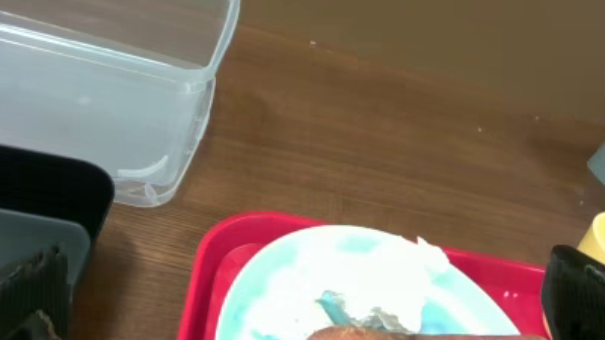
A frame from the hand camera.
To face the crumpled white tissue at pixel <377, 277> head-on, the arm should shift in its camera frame down.
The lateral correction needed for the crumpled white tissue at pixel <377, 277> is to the right.
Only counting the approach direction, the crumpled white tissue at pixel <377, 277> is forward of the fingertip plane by 6 in.
